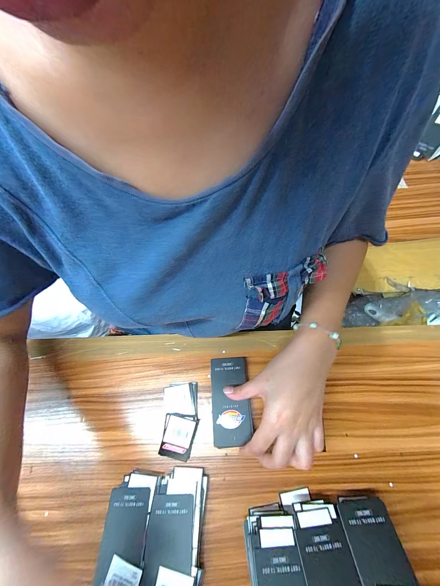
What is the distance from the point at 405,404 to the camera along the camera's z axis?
307 mm

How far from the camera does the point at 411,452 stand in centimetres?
28.3

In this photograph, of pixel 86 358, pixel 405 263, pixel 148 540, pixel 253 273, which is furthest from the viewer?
pixel 405 263

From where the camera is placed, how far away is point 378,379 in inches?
12.76

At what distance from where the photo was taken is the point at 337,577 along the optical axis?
0.680ft

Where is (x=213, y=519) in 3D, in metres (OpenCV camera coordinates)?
(-0.008, 0.268, 0.262)

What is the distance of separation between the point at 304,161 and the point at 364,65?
1.95 inches

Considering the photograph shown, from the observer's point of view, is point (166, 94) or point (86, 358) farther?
point (86, 358)

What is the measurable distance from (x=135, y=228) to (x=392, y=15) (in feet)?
0.605

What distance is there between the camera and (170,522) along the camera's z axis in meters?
0.247

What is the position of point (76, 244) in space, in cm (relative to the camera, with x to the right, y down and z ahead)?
(-11.4, -3.9, 17.7)

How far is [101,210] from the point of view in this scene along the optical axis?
161mm

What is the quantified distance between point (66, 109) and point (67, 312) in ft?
2.924

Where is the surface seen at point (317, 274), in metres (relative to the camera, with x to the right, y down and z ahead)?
(0.088, -0.017, 0.202)

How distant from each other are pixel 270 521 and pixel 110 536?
175 millimetres

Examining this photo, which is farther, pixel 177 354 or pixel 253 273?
pixel 177 354

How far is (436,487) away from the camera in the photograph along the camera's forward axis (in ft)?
0.880

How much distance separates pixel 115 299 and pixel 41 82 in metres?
0.149

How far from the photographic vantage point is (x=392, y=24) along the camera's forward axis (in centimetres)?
11.1

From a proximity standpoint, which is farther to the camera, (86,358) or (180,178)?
(86,358)

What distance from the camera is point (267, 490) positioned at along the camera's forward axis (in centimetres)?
27.2

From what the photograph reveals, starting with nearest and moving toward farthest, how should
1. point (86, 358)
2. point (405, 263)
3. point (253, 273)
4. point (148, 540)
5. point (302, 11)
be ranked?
point (302, 11)
point (253, 273)
point (148, 540)
point (86, 358)
point (405, 263)

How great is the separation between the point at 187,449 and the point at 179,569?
0.099 metres
